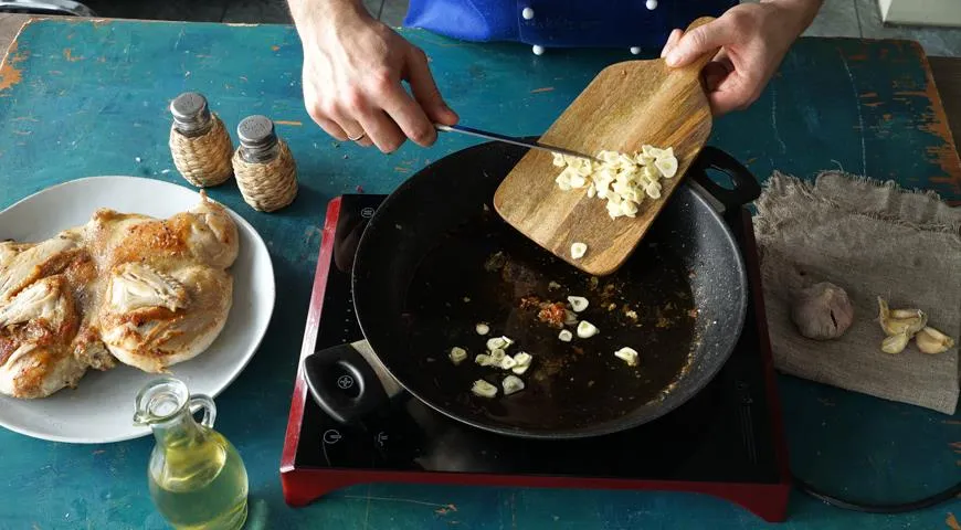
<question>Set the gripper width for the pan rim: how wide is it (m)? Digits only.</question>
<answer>0.256</answer>
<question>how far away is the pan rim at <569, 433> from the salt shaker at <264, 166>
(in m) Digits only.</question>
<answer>0.356</answer>
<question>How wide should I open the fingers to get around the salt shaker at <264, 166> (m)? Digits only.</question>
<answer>0.049</answer>
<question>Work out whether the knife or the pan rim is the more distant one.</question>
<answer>knife</answer>
